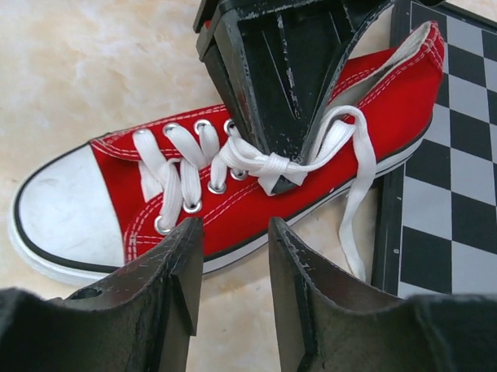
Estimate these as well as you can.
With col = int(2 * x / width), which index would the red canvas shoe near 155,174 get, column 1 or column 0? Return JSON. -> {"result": "column 0"}
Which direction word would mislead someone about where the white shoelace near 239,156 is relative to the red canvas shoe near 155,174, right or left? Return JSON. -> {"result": "left"}
